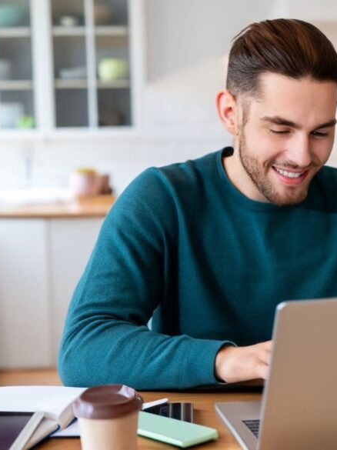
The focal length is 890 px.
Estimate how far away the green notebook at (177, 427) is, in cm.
125.0
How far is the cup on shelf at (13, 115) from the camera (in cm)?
444.9
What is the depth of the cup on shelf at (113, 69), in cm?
446.5
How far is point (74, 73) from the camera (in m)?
4.449
